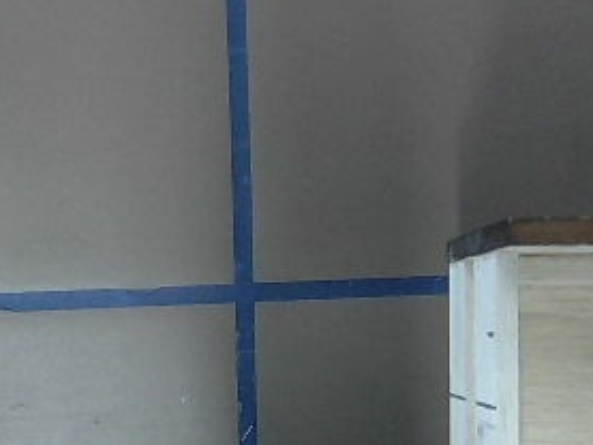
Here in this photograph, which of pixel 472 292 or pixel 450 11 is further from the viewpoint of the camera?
pixel 450 11

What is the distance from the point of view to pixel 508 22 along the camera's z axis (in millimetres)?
527

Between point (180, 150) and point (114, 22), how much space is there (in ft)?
0.233

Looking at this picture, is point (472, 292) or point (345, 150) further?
point (345, 150)

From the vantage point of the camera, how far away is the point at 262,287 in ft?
1.686

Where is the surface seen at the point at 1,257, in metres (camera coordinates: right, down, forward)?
(-0.150, 0.017, 0.498)

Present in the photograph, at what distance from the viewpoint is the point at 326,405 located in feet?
1.701

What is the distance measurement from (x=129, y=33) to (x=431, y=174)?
167 millimetres

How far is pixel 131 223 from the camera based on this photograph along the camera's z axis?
50.5 cm

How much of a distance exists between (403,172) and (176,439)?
17.9 centimetres

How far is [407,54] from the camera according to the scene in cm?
52.1

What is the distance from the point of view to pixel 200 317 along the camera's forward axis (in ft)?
1.674

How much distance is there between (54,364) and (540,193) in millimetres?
262

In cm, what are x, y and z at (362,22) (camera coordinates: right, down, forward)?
(3.2, -9.8, 51.8)

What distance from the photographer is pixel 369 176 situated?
1.705 ft

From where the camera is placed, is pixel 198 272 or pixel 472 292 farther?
pixel 198 272

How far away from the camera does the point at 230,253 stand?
0.512 metres

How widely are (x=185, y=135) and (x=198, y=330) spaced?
99mm

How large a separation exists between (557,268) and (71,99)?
0.245 meters

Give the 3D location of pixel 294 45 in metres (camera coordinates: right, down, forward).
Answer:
(-0.002, -0.087, 0.514)

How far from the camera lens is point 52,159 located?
0.500 m
